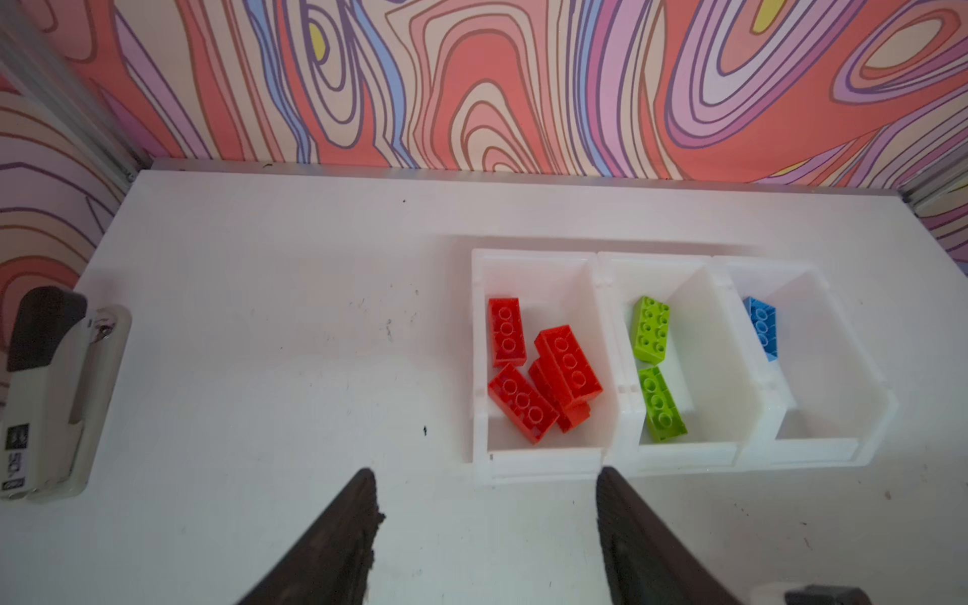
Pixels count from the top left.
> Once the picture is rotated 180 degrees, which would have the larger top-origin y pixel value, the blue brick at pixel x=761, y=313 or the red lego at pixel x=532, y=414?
The blue brick
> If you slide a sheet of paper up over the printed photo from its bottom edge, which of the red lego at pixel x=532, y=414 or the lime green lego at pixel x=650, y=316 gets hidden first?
The red lego
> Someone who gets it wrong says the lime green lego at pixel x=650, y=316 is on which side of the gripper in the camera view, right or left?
Left
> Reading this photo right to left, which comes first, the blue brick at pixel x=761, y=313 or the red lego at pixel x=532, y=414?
The blue brick
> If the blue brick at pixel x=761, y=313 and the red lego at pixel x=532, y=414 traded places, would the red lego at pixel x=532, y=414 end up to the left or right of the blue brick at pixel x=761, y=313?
Right
